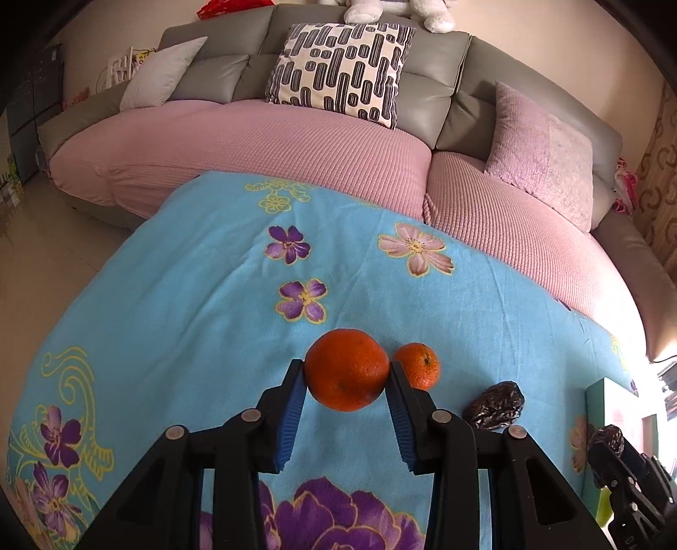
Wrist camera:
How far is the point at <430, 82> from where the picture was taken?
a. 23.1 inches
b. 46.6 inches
a
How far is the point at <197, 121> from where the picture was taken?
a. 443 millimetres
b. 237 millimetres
a
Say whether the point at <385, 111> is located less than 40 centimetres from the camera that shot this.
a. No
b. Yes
a
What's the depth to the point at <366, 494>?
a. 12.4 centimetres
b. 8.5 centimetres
a
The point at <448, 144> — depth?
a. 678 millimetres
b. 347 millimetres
a
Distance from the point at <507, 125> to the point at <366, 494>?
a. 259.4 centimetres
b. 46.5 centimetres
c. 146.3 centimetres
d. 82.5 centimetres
d
